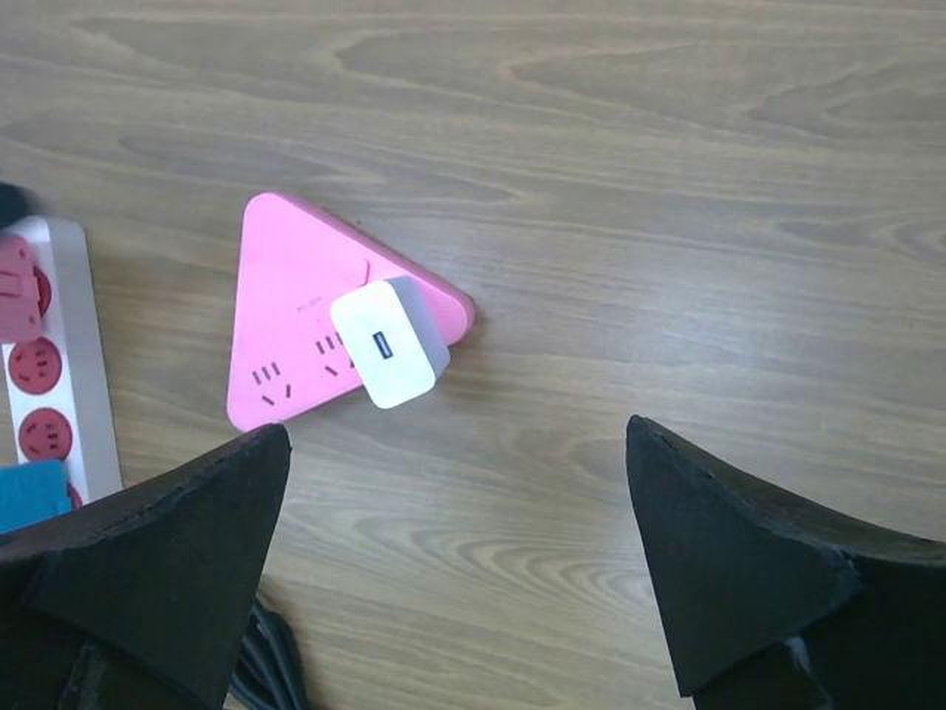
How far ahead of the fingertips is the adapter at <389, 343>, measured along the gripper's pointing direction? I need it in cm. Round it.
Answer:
9 centimetres
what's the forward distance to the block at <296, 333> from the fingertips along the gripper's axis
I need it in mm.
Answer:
132 millimetres
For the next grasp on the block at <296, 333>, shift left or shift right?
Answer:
Left
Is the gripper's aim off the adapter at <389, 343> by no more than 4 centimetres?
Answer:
No
